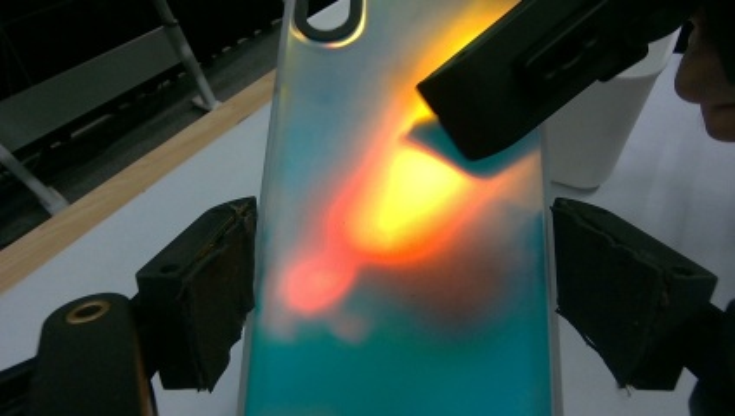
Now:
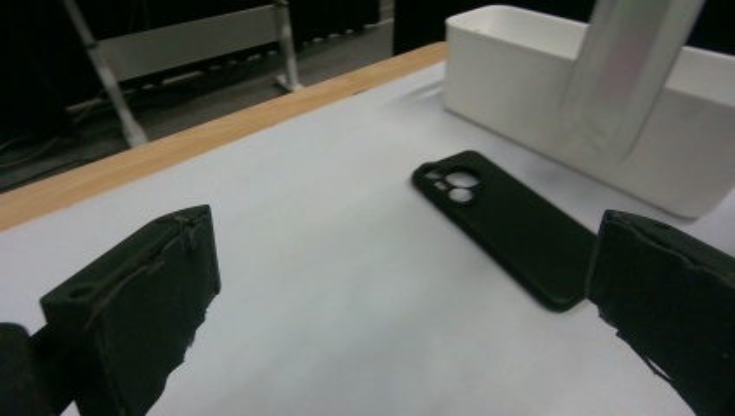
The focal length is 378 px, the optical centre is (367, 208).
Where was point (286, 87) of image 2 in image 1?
[205, 107]
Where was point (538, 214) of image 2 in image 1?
hidden
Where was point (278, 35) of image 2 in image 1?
[179, 57]
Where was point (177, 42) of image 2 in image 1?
[68, 92]
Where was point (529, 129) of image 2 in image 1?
hidden
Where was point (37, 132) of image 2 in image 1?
out of view
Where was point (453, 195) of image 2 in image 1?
hidden
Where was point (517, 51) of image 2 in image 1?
hidden
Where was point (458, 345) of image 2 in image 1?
out of view
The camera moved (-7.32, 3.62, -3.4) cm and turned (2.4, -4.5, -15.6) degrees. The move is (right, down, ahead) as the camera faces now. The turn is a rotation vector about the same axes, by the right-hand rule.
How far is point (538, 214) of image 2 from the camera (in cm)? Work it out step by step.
Match in image 1: hidden, so can't triangulate
Depth by eye ≈ 28.9 cm
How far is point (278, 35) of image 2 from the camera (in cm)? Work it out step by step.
Match in image 1: (179, 57)
Lens distortion: small
Corrected for the turn = (179, 57) rotated by (-2.4, 4.5, 15.6) degrees = (260, 40)
Disparity in x = 260 - 278 = -18 px
Pixels from centre = 260 - 367 = -107 px
Depth = (focal length * move right - pixels from centre * move ahead) / disparity = (378 * (-7.32) - (-107) * (-3.4)) / (-18) = (-2766.96 - 363.8) / (-18) = -3130.76 / (-18) = 173.9 cm
